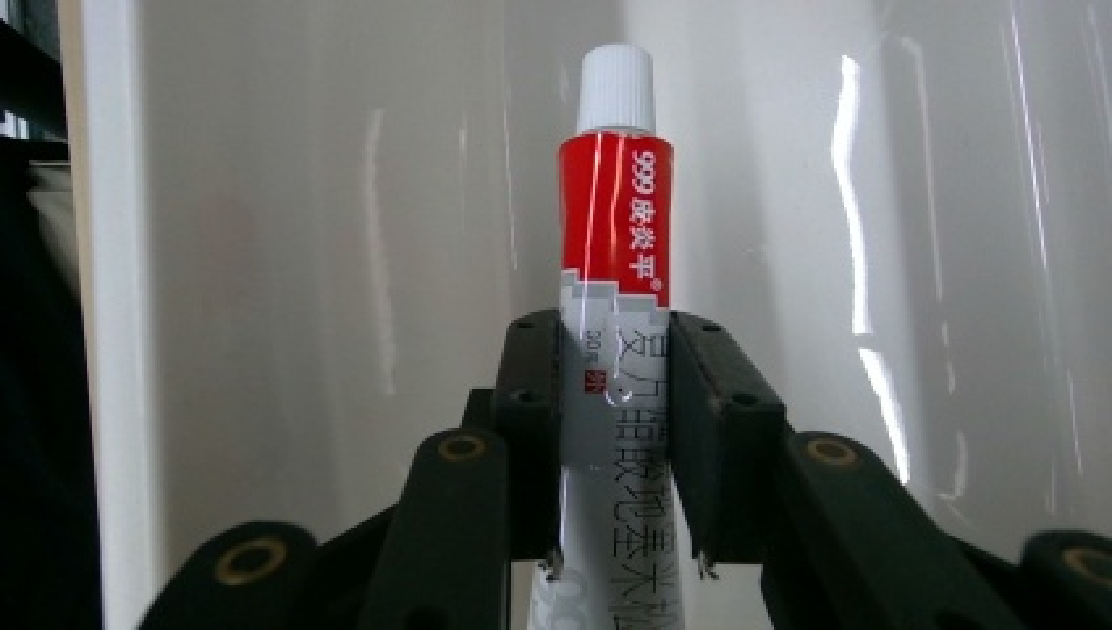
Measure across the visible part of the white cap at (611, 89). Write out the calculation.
Actual size ≈ 1.4 cm
Opposite edges: (580, 89), (651, 89)
Size in the image = 651 − 580 = 71 px
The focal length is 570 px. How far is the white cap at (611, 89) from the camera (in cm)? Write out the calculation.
Distance from the camera = focal length × actual size / size in the image = 570 × 1.4 / 71 = 11.2 cm
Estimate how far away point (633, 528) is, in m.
0.092
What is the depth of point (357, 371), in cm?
19.5
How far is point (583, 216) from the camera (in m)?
0.104
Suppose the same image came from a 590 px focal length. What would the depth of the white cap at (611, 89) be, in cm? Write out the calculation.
Distance from the camera = focal length × actual size / size in the image = 590 × 1.4 / 71 = 11.6 cm
